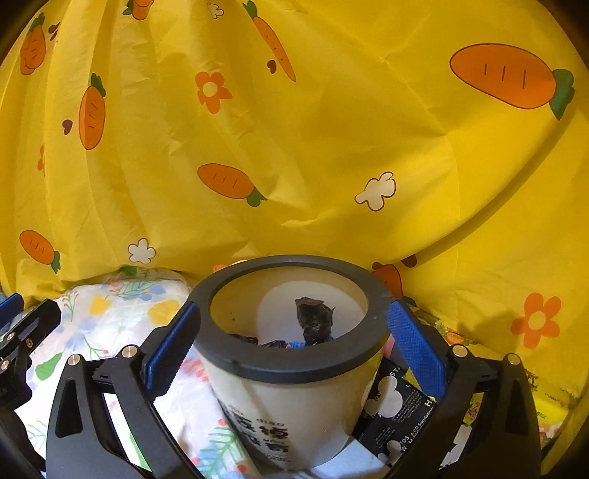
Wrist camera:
> Of the two, pixel (231, 342) and pixel (229, 316), which one is farther back?
pixel (229, 316)
> From where this photo was taken, how far away is pixel (288, 392) (metres)?
0.137 m
> Estimate, in the real 3D scene, the distance from pixel (229, 316) to pixel (231, 342). Give it in metres.
0.126 m
> Estimate, in the real 3D scene, the distance from pixel (291, 431) to pixel (288, 392). Give it in metres.
0.075 m
> which of pixel (291, 431) and pixel (394, 175) does the camera see from farther away
pixel (394, 175)
> What distance separates pixel (218, 74) from the camera (metres)?
0.303 m
